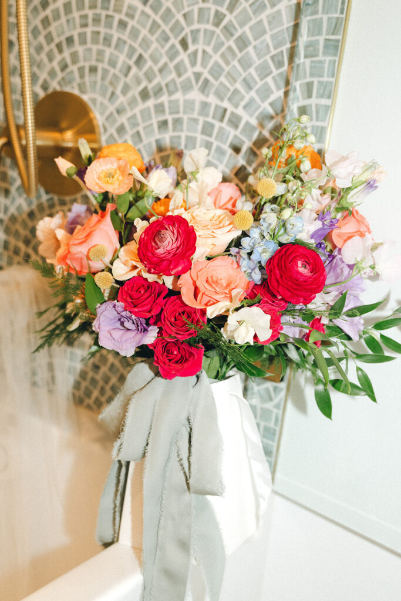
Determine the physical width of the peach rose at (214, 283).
6.8 cm
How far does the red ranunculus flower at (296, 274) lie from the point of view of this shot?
53.6 cm
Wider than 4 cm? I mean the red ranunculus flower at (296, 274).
Yes
